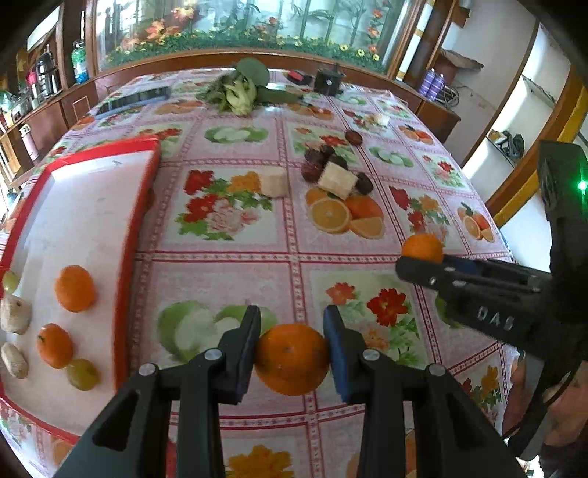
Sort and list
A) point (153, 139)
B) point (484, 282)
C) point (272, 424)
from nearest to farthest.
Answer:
point (484, 282), point (272, 424), point (153, 139)

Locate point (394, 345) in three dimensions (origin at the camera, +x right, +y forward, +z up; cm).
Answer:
(8.4, 15.7, -7.4)

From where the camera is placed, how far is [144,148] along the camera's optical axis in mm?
203

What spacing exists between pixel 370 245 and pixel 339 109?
1.105 feet

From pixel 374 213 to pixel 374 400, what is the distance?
210 millimetres

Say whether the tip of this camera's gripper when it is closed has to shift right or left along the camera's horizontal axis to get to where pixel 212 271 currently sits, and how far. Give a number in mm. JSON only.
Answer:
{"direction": "left", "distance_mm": 59}

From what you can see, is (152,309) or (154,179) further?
(154,179)

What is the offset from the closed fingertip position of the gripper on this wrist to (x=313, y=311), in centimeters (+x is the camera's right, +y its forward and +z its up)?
(1.7, 3.2, -0.8)

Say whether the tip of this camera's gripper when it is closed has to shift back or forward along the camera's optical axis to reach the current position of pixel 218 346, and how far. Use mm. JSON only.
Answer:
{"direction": "back", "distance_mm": 49}

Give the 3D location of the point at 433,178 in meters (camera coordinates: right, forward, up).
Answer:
(0.239, 0.309, 0.125)

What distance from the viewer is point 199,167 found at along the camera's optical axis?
220 mm

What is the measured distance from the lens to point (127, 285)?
0.128 metres

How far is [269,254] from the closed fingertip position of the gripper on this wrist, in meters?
0.062

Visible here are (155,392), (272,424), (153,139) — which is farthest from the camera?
(153,139)

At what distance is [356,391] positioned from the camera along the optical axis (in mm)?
63

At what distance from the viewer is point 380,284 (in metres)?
0.186

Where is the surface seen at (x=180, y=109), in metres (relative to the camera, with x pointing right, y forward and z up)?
(-0.190, 0.294, 0.247)

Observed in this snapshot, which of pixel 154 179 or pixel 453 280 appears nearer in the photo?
pixel 453 280

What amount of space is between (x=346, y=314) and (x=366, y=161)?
0.221 metres

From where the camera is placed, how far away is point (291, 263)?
18.0 centimetres

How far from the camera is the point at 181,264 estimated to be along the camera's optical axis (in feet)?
0.529

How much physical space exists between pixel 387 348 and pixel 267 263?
4.64 inches

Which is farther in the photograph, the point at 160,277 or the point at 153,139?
the point at 153,139

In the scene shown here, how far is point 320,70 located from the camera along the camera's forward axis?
38.0 cm

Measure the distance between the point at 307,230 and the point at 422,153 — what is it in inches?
12.88

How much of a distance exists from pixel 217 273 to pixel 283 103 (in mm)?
343

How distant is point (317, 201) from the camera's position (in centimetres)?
22.3
